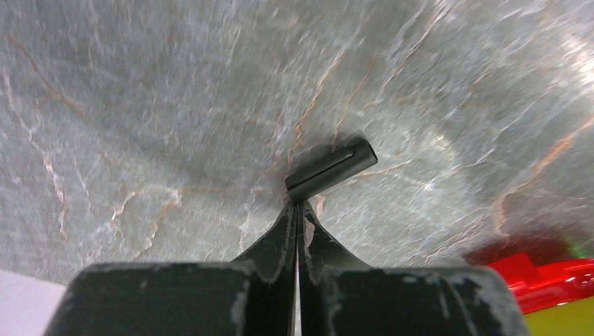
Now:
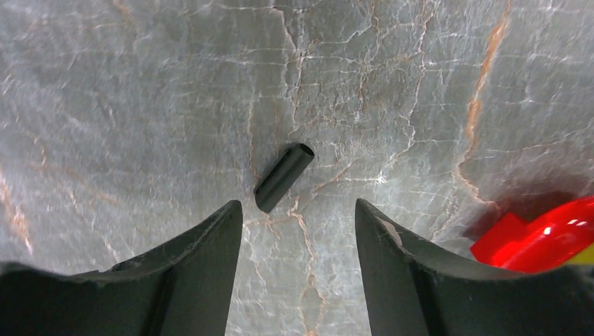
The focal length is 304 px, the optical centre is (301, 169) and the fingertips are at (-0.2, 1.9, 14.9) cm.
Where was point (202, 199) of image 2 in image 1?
[214, 147]
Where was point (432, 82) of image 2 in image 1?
[547, 105]
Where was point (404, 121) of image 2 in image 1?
[492, 135]
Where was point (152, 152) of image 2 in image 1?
[170, 61]
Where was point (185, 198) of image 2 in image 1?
[190, 138]
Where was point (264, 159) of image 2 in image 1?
[319, 124]
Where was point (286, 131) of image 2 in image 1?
[364, 100]
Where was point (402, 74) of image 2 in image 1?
[527, 84]
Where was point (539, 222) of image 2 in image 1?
[551, 270]
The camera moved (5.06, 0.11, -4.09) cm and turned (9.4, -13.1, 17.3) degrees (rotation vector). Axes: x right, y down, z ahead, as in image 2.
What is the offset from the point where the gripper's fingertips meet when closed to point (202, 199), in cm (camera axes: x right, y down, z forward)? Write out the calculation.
Same point in image 1: (214, 147)
Lens distortion: small
Corrected for the turn = (214, 147) rotated by (-9.4, 13.1, -17.3) degrees = (289, 212)
Shift in x = 289 − 202 = 87 px
Pixels from centre = 289 − 301 = -12 px
Depth = (focal length × move right − pixels from centre × move ahead) / shift = (304 × 5.06 − (-12) × (-4.09)) / 87 = (1538.24 − 49.08) / 87 = 1489.16 / 87 = 17.1 cm
Right of the camera = (x − centre x) × depth / focal length = (202 − 301) × 17.1 / 304 = -5.6 cm
Down from the camera = (y − centre y) × depth / focal length = (199 − 169) × 17.1 / 304 = 1.7 cm
From the fingertips = (right, down, depth) − fingertips = (-5.6, 1.7, 17.1) − (-0.2, 1.9, 14.9) = (-5.4, -0.2, 2.2) cm
Between the fingers? no
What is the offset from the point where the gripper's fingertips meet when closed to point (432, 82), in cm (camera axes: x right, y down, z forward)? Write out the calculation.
Same point in image 1: (547, 105)
Lens distortion: small
Corrected for the turn = (547, 105) rotated by (-9.4, 13.1, -17.3) degrees = (641, 52)
Shift in x = 641 − 432 = 209 px
Pixels from centre = 641 − 301 = 340 px
Depth = (focal length × move right − pixels from centre × move ahead) / shift = (304 × 5.06 − 340 × (-4.09)) / 209 = (1538.24 − (-1390.6)) / 209 = 2928.84 / 209 = 14.0 cm
Right of the camera = (x − centre x) × depth / focal length = (432 − 301) × 14.0 / 304 = 6.0 cm
Down from the camera = (y − centre y) × depth / focal length = (82 − 169) × 14.0 / 304 = -4.0 cm
From the fingertips = (right, down, depth) − fingertips = (6.0, -4.0, 14.0) − (-0.2, 1.9, 14.9) = (6.2, -5.9, -0.9) cm
Between the fingers? no
